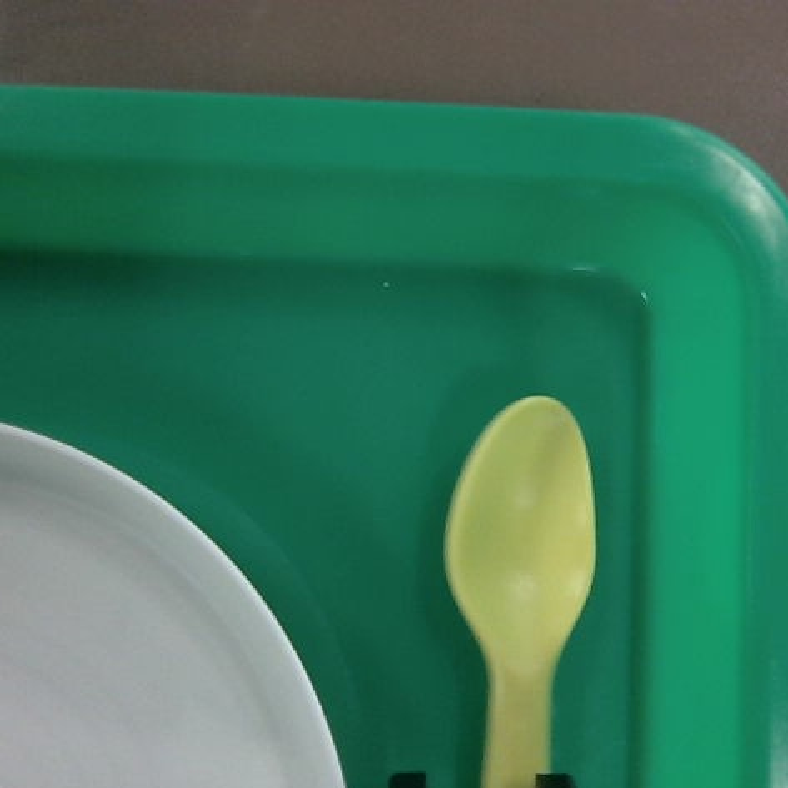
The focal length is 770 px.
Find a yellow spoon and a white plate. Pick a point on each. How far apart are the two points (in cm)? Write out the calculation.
Yellow spoon: pixel (520, 537), depth ≈ 15.9 cm
White plate: pixel (87, 653), depth ≈ 16.5 cm
Difference in the image plane ≈ 9.5 cm
Depth difference = 16.5 - 15.9 = 0.6 cm
Straight-line distance = √(difference in the image plane² + depth difference²) = √(9.5² + 0.6²) = 9.5 cm
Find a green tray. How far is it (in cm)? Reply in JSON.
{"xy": [277, 304], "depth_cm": 17.8}
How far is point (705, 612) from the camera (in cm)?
15.5
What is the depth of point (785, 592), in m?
0.14
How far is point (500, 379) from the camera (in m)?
0.18
